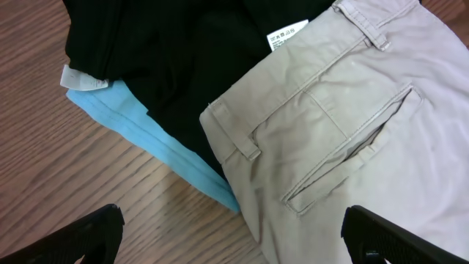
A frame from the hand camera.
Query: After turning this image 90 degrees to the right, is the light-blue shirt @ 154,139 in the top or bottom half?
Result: Top
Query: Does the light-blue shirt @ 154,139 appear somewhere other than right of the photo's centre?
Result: Yes
